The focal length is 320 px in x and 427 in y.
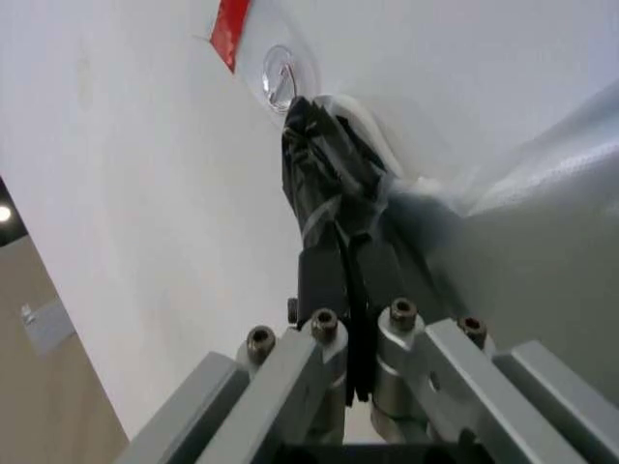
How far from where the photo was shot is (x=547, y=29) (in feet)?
0.337

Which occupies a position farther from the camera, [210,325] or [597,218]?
[210,325]

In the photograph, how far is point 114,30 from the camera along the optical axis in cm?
27.5

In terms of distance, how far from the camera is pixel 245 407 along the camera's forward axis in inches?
2.48

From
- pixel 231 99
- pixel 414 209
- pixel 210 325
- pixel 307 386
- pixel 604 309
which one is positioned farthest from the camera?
pixel 210 325

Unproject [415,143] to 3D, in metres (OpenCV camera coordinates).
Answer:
(0.048, -0.029, 0.138)

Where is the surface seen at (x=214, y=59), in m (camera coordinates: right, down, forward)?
(-0.061, -0.086, 0.207)

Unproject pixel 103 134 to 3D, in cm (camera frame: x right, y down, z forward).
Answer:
(-22.6, -8.1, 34.6)

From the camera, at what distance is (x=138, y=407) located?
0.574 meters

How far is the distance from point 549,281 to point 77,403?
2.193 m

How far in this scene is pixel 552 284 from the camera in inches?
4.12

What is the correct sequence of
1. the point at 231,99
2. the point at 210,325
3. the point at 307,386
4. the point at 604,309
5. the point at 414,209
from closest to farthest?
1. the point at 307,386
2. the point at 604,309
3. the point at 414,209
4. the point at 231,99
5. the point at 210,325

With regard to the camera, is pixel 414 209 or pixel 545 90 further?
pixel 414 209

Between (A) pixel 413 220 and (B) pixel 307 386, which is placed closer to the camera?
(B) pixel 307 386

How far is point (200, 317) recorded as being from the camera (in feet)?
1.045

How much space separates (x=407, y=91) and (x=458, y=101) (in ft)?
0.070

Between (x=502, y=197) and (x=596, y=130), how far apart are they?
0.029 metres

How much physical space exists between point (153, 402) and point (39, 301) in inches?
70.06

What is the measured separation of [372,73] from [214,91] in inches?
4.66

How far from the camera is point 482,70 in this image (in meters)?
0.117

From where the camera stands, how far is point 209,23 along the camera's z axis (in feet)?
0.659

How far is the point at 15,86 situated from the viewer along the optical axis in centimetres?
50.8

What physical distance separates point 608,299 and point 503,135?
2.04 inches
